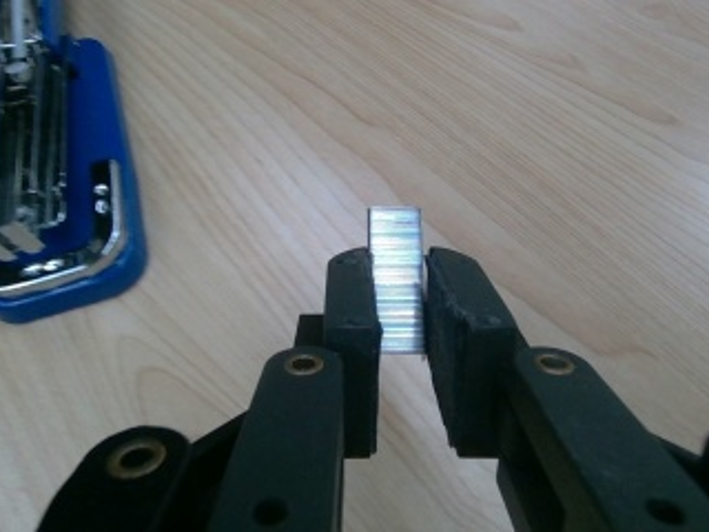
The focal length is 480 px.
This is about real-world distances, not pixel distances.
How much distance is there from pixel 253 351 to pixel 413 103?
0.127m

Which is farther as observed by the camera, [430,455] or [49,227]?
[49,227]

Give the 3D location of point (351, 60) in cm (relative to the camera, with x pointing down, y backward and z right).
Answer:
(-9.7, -22.7, -0.1)

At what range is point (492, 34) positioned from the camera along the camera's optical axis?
0.757 feet

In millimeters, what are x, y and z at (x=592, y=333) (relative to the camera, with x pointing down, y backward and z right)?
(22, -158, 79)

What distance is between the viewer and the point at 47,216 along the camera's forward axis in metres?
0.161

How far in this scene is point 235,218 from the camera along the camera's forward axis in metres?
0.188

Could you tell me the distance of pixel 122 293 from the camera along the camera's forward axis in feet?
0.574

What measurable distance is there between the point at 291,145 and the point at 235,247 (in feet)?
0.172

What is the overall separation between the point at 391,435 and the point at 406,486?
0.049ft

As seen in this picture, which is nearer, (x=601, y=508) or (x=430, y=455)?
(x=601, y=508)

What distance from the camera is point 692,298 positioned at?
0.531 feet

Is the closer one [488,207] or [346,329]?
[346,329]

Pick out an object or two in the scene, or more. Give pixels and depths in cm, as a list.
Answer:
- stapler [58,200]: 16.5 cm

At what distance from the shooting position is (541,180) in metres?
0.189

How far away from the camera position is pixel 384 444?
0.476 feet

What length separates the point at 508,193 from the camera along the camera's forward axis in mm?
186

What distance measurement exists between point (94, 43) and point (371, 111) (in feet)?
0.442
